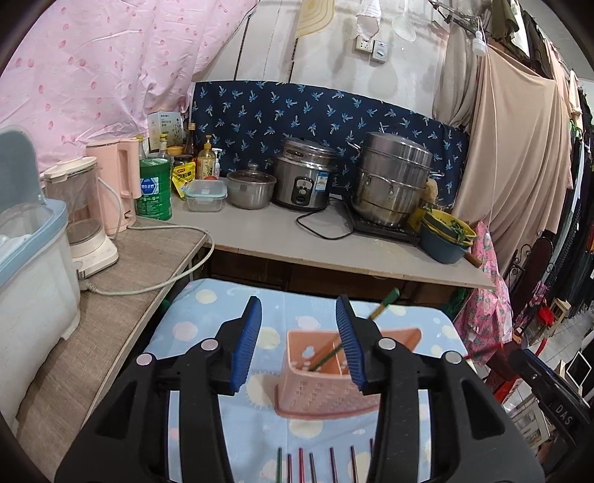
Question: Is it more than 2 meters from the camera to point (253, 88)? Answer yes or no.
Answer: no

